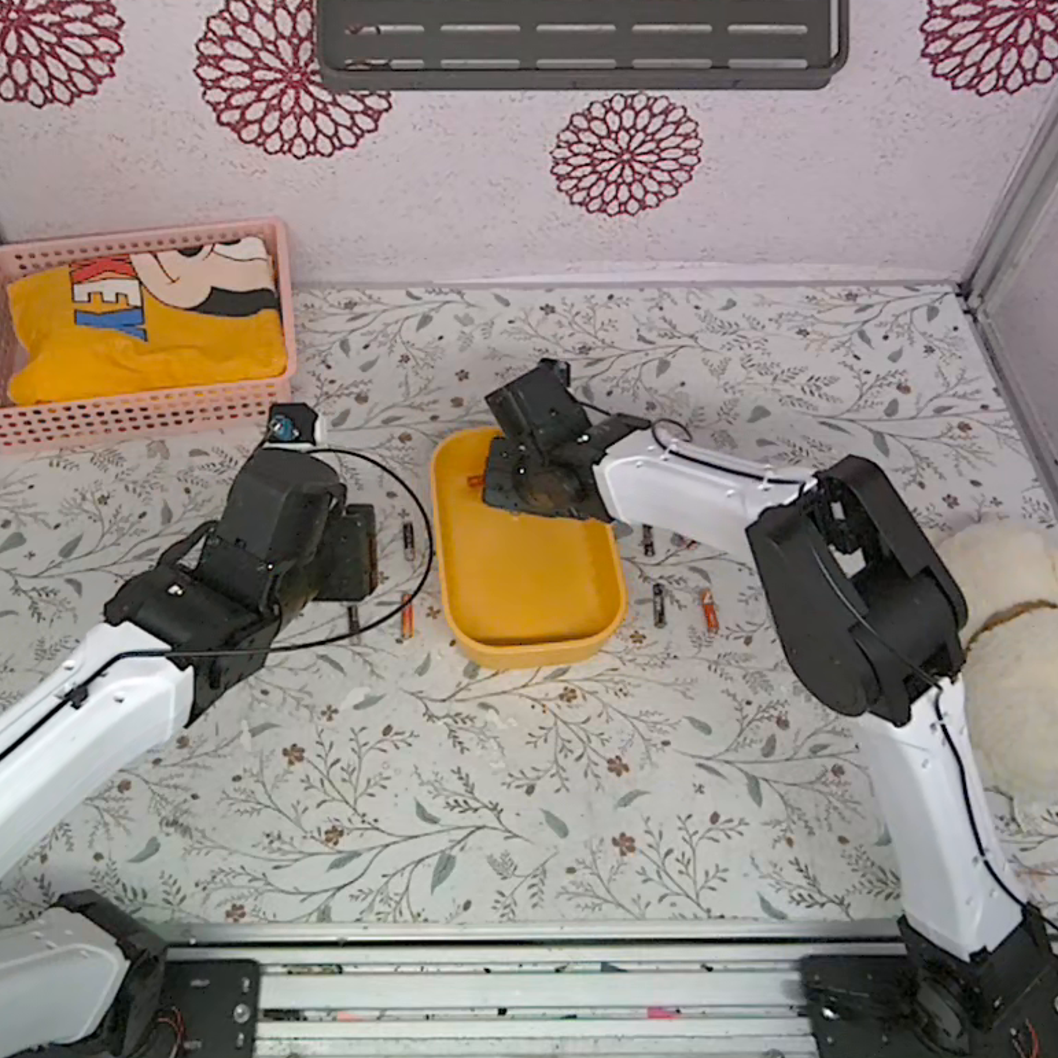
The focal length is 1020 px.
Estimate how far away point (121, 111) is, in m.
1.093
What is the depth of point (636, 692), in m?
0.922
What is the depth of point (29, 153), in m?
1.131
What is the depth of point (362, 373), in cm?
116.0
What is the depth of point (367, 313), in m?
1.223
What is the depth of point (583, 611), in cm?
96.1
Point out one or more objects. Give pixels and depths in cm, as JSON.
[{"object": "yellow printed cloth", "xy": [203, 306], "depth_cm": 113.2}]
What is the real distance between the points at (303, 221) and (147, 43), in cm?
26.8
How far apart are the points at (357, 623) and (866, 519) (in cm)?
51.3
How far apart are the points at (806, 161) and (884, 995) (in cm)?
82.2
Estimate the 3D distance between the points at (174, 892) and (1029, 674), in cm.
71.1
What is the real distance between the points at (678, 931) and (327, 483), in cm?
47.2
